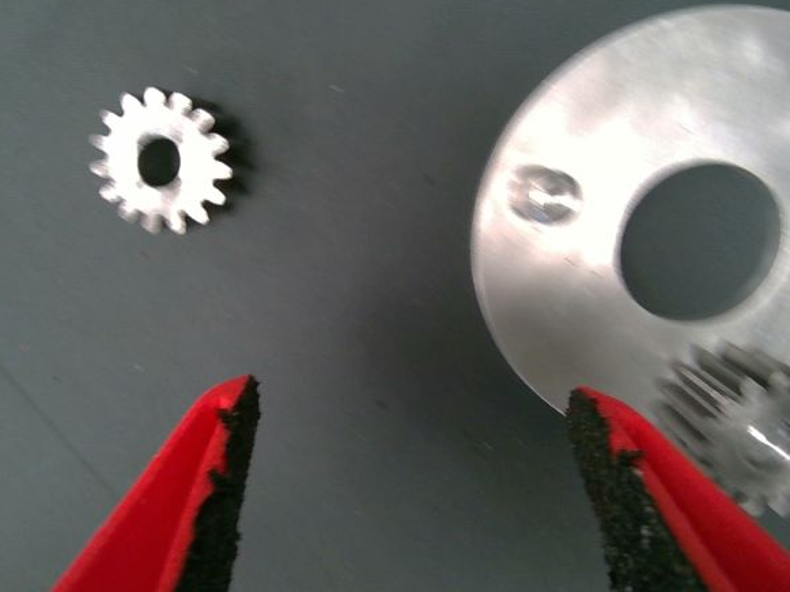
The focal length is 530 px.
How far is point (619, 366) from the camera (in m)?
0.170
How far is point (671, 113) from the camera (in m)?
0.153
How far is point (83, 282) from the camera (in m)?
0.186
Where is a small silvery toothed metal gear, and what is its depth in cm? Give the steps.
Pixel: (159, 166)
Edge pixels: (132, 219), (191, 101)
Size in the image = sqrt((191 - 132)**2 + (219 - 101)**2) = 132 px
True size ~ 4.1 cm
Depth = focal length * true size / size in the image = 530 * 4.1 / 132 = 16.5 cm
